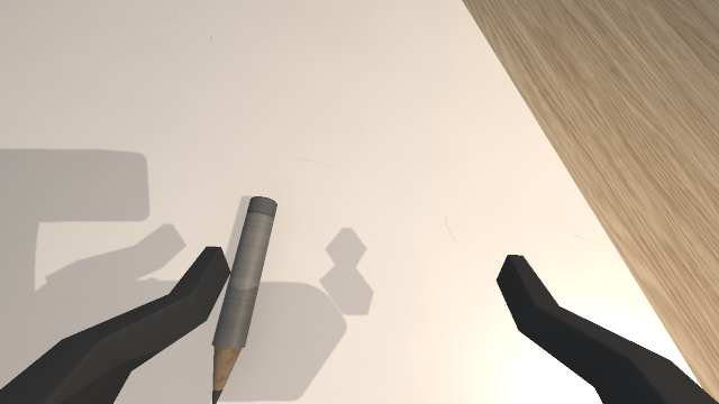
the marker near column 242, row 290-the surface at column 562, row 293 closer to camera = the marker near column 242, row 290
farther of the surface at column 157, row 120 and the surface at column 681, row 264 = the surface at column 681, row 264
which farther the surface at column 180, row 165 or the surface at column 234, row 300 = the surface at column 180, row 165
the surface at column 116, row 127 camera depth = 18.7 centimeters
camera depth of the surface at column 54, row 210 = 16.6 centimeters
point-to-point distance the surface at column 681, row 264–the marker near column 242, row 290 = 119.9 centimeters
